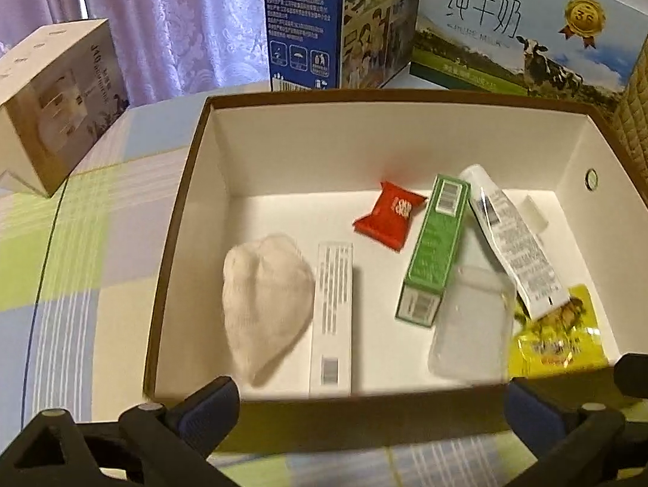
1. Measure the width of the green carton from the image. Reply in plain English.
1.2 inches or so.
2. I want the one farther from the camera, the red packet or the green carton. Reply in plain English.
The red packet, I'd say.
3. Tell me how long the green carton is, end to end. Reply in plain English.
About 5.0 inches.
